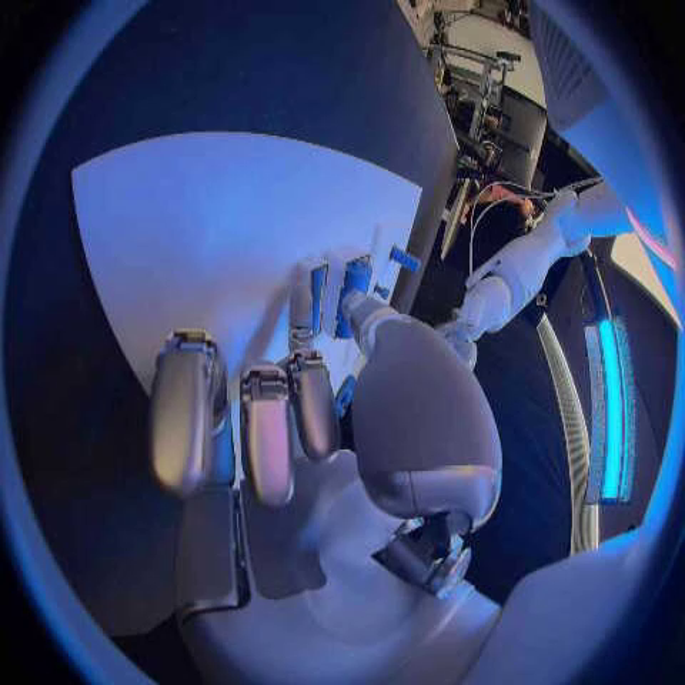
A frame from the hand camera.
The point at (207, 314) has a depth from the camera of 8.7 cm.
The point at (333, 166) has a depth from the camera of 11.3 cm.
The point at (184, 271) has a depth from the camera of 6.9 cm.
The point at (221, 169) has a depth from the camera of 6.2 cm.
